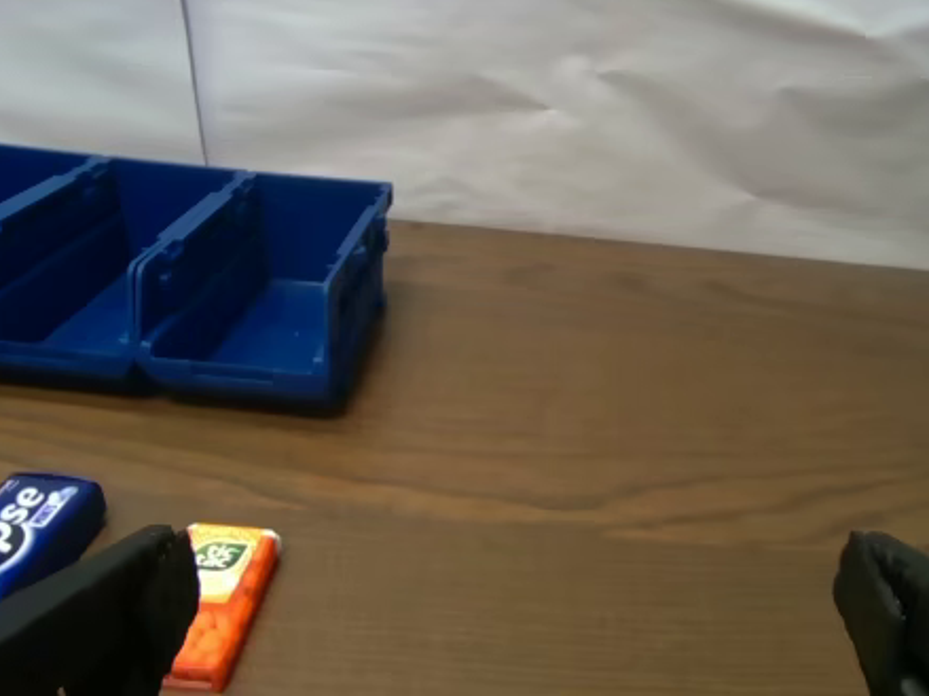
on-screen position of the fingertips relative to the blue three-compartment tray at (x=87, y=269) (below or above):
below
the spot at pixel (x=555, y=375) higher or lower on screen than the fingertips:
higher
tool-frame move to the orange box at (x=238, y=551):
left: 12 centimeters / down: 14 centimeters / forward: 12 centimeters
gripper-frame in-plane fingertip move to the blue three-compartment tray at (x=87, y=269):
left: 28 centimeters / down: 10 centimeters
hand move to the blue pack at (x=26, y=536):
left: 19 centimeters / down: 12 centimeters / forward: 11 centimeters
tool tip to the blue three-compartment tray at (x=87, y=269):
44 centimeters
